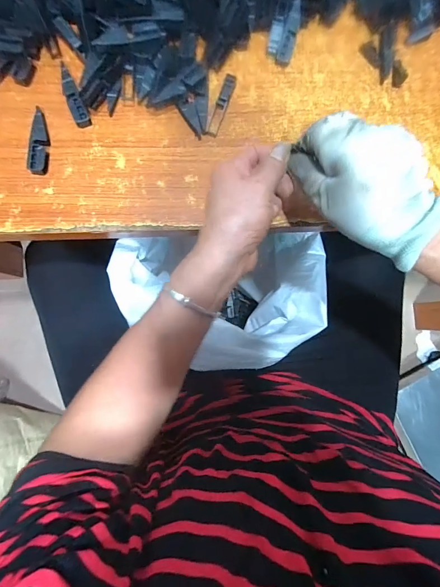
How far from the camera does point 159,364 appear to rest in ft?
0.879

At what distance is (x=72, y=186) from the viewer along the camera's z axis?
331 mm

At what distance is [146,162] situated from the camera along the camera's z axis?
34.1cm

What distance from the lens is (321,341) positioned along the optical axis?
498 mm

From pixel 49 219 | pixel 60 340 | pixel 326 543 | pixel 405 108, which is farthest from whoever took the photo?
pixel 60 340

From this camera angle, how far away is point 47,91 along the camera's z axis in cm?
34.0

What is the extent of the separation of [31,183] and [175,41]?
0.207 metres

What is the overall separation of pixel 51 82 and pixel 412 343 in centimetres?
106.5

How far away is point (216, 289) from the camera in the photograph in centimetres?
26.3

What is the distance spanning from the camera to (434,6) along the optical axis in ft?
1.203

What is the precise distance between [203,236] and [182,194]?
0.341 ft

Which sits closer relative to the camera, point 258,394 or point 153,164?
point 153,164

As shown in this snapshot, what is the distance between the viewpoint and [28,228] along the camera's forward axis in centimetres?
32.4

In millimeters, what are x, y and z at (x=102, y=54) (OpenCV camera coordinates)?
(-116, -236, 319)

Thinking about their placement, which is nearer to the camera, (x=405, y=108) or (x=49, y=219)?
(x=49, y=219)

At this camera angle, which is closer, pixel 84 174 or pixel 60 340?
pixel 84 174

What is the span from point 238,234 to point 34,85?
28.4 cm

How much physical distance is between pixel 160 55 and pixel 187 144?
9.2cm

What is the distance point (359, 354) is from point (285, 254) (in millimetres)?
218

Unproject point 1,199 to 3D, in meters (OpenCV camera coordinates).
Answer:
(-0.219, -0.094, 0.324)

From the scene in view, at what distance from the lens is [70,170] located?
33.2 cm

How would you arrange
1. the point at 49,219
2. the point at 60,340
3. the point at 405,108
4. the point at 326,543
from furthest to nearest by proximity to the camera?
the point at 60,340 > the point at 405,108 > the point at 49,219 > the point at 326,543

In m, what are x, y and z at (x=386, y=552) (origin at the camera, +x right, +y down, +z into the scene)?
(0.097, 0.151, 0.188)
